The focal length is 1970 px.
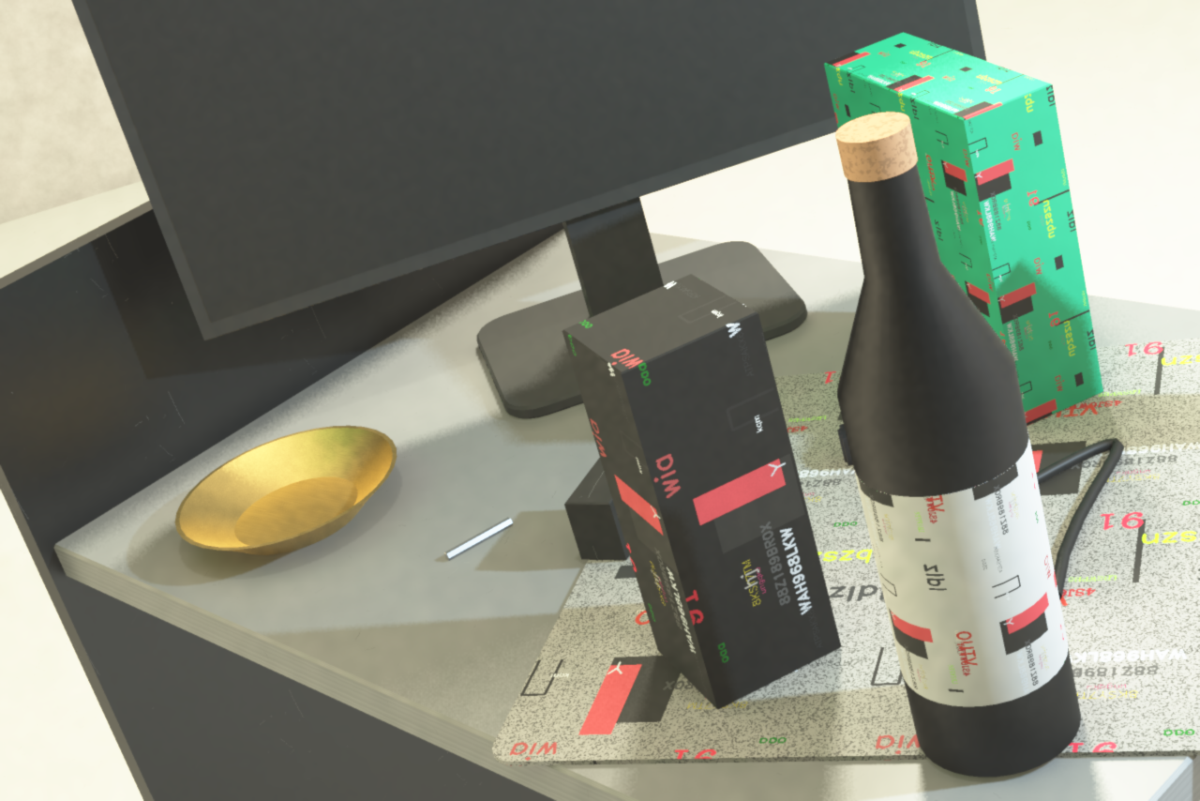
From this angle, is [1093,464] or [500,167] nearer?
[1093,464]

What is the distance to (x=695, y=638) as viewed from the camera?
0.97m

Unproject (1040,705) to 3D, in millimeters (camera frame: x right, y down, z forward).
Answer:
(195, 135, 873)

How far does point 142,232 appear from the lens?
4.469ft

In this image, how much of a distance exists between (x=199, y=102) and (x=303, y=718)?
506 millimetres

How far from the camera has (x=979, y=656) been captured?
85.6 centimetres

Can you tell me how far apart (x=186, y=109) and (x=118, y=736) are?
0.47m

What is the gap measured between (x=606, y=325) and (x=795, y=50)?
1.538 ft

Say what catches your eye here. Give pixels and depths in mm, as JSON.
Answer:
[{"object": "monitor", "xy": [469, 142], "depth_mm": 1327}, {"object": "box", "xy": [991, 201], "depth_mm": 1087}]

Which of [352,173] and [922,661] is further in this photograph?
[352,173]

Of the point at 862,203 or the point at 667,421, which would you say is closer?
the point at 862,203

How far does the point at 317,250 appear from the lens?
1334 mm

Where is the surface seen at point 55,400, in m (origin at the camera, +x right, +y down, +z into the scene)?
(-0.370, 0.000, 1.338)

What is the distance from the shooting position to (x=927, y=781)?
90.0 cm

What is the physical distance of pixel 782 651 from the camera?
98.8 centimetres

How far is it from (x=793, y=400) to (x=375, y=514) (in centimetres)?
27.8

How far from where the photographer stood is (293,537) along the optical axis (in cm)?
121.9

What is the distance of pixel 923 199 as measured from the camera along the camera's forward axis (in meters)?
0.80
